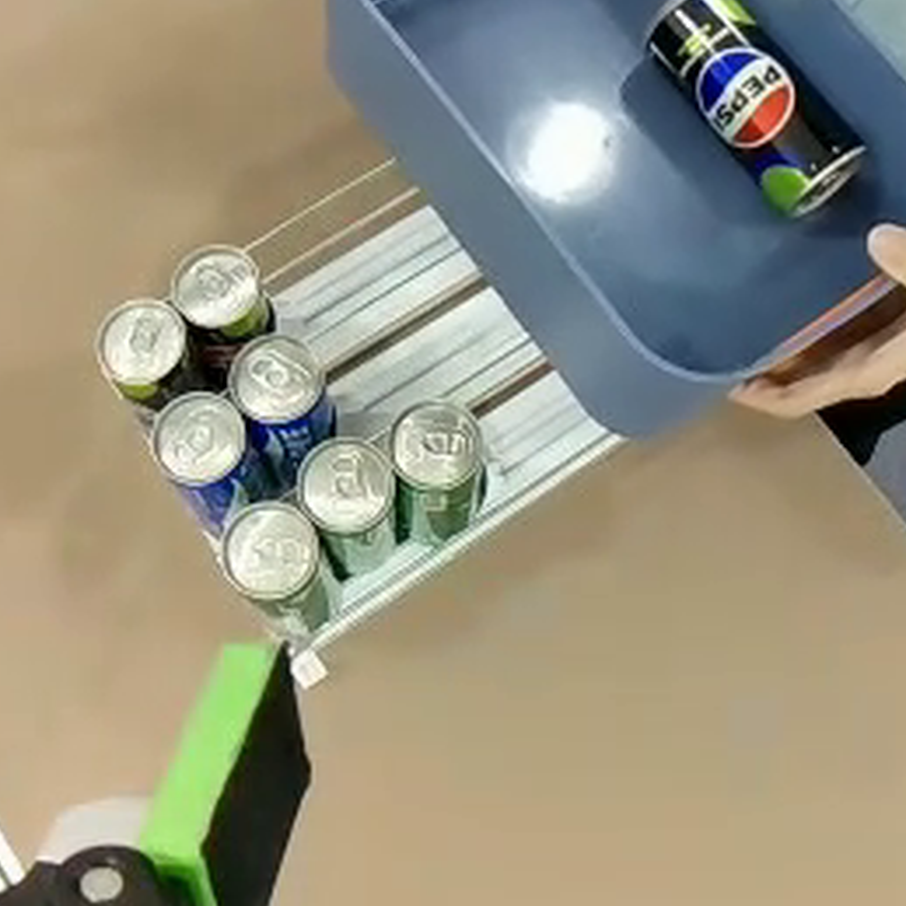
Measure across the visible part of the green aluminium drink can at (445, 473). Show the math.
Actual size ≈ 4.6 cm
Edges: (397, 473), (484, 473)
Size in pixels = 484 - 397 = 87 px
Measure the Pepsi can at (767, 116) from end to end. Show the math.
Actual size ≈ 12.4 cm
Edges: (669, 1), (832, 193)
Size in pixels = √((832 - 669)² + (193 - 1)²) = 252 px
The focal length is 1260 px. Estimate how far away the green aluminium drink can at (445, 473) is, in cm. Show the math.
Depth = focal length · actual size / size in pixels = 1260 · 4.6 / 87 = 66.6 cm
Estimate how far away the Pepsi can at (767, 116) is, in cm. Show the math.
Depth = focal length · actual size / size in pixels = 1260 · 12.4 / 252 = 62.0 cm
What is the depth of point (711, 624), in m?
0.781
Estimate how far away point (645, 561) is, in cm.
79.2
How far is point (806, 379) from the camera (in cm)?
59.0
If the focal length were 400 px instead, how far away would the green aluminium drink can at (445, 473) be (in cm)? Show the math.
Depth = focal length · actual size / size in pixels = 400 · 4.6 / 87 = 21.1 cm
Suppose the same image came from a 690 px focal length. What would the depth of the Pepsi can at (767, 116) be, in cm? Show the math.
Depth = focal length · actual size / size in pixels = 690 · 12.4 / 252 = 34.0 cm
